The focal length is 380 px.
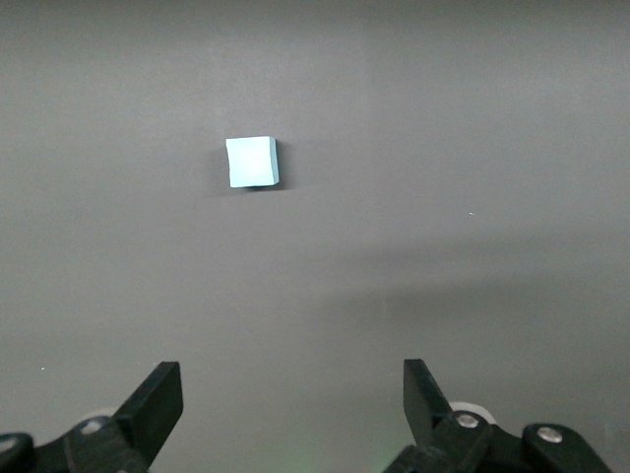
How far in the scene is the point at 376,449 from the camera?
0.646m

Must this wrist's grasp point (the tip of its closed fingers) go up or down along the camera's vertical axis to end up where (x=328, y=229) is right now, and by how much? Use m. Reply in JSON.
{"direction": "up", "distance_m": 0.080}

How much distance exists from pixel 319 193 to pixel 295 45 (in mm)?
205

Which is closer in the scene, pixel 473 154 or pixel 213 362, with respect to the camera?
pixel 473 154

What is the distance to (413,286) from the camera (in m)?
0.586

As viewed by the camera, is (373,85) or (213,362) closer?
(373,85)

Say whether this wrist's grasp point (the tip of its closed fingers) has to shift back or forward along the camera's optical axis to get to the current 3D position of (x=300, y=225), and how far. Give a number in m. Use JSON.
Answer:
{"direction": "forward", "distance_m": 0.407}

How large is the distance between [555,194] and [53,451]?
2.065ft

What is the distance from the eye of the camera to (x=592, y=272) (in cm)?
57.7

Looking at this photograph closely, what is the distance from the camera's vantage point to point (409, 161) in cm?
54.9

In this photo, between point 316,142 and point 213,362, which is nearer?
point 316,142

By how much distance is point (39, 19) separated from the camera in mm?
519

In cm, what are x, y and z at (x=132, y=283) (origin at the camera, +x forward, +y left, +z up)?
(59.3, 29.0, -6.6)

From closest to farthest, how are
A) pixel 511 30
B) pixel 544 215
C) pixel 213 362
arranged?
pixel 511 30, pixel 544 215, pixel 213 362

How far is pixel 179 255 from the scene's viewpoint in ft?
1.915

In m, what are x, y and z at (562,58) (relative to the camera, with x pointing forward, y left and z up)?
(0.517, -0.335, 0.249)

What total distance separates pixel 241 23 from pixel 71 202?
36.2 centimetres

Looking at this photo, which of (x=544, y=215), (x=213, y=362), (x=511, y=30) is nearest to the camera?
(x=511, y=30)

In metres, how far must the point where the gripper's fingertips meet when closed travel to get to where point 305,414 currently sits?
0.523

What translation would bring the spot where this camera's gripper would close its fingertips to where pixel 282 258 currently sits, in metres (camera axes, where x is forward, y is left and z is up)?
(0.418, 0.044, 0.035)

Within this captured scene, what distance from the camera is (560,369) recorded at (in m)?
0.610

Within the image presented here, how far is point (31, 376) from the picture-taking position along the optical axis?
0.629m

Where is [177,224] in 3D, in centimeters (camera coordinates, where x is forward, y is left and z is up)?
(57.4, 21.2, 2.5)

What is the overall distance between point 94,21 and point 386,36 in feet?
1.309

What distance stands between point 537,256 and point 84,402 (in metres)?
0.771

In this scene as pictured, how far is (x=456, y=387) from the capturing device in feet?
2.033

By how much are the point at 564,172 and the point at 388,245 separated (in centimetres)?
27.4
